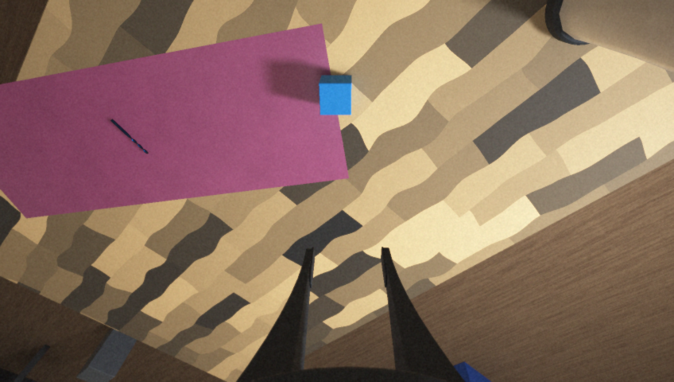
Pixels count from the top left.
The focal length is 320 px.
(1) what is distance of the block located at (335, 95) to the camera
Solution: 40.5 centimeters
(2) Compare the spot at pixel (595, 375) with the spot at pixel (218, 99): which one is closer to the camera?
Solution: The spot at pixel (218, 99)
(3) Estimate how far from the lens the spot at pixel (428, 201) is.
Solution: 54.0 centimeters
(4) How far does the block located at (335, 95) sit from the spot at pixel (282, 234)?
Solution: 29.7 centimeters
(5) Which is nearest the camera out of the spot at pixel (476, 243) and the spot at pixel (506, 6)?
Solution: The spot at pixel (506, 6)
(6) Guess how far the spot at pixel (493, 196) is from the lens.
Solution: 52.9 centimeters
